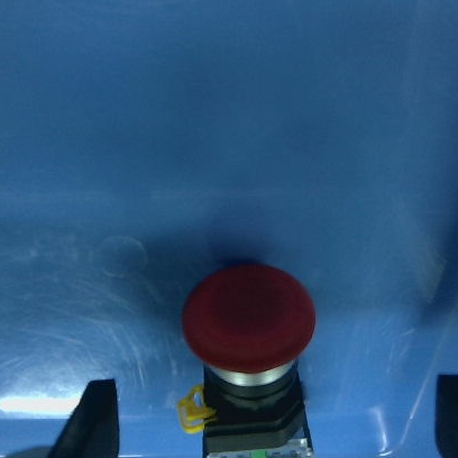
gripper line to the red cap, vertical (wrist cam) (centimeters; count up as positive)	2.6
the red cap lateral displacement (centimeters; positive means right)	-0.7
